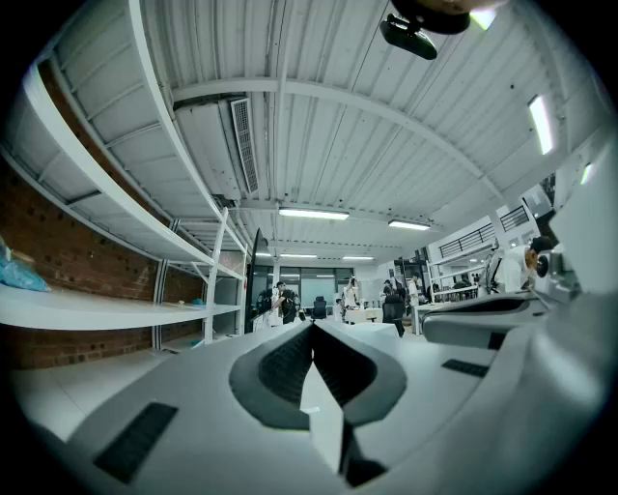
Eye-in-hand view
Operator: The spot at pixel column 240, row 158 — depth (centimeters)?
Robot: 139.8 cm
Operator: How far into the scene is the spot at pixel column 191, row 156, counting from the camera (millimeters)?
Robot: 1222 mm
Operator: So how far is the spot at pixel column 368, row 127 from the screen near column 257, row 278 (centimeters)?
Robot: 199.3 cm
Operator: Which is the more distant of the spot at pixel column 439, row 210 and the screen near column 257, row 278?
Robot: The spot at pixel column 439, row 210
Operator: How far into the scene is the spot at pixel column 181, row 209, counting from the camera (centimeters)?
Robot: 105.6 cm
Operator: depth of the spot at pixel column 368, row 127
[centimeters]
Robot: 132.3 cm
